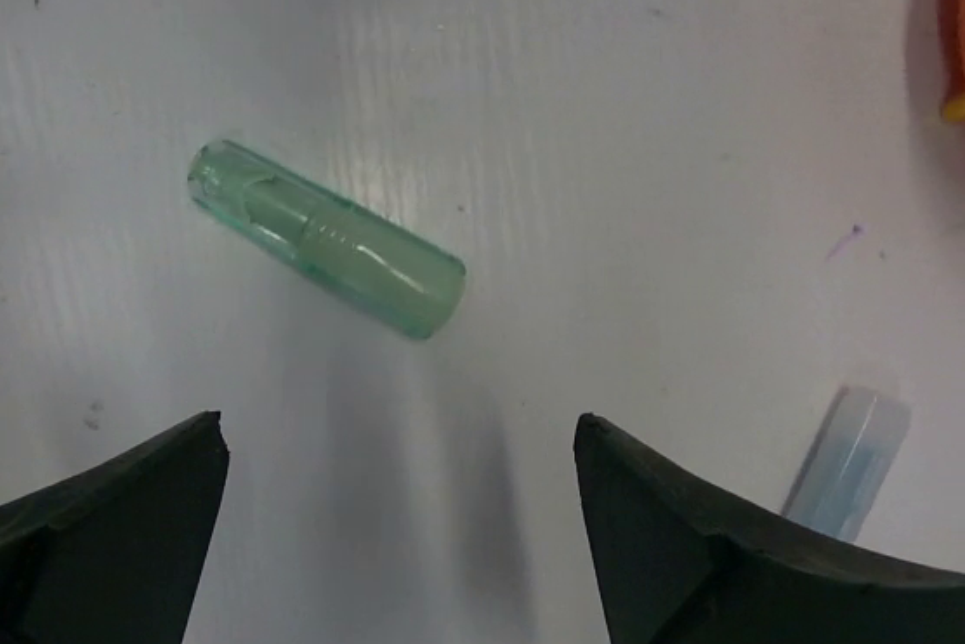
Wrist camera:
Figure out whether the light blue marker lies left or right of the hand.
right
how far in front of the tool tip is the light blue marker, along the approach
Measure in mm.
34mm
